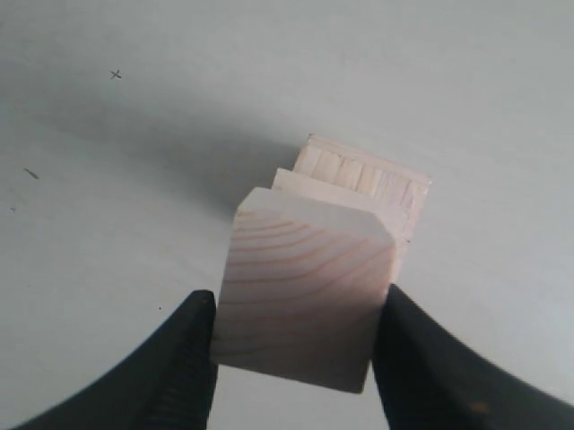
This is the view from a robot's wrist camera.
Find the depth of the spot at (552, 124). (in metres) 0.341 metres.
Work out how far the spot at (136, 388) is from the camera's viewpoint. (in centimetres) 7.4 centimetres.
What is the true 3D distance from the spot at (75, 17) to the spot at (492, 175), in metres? 0.356 metres.
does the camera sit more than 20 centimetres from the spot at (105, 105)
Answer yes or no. Yes.
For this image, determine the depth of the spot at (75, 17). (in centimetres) 36.4 centimetres.
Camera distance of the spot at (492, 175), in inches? 13.5 inches.
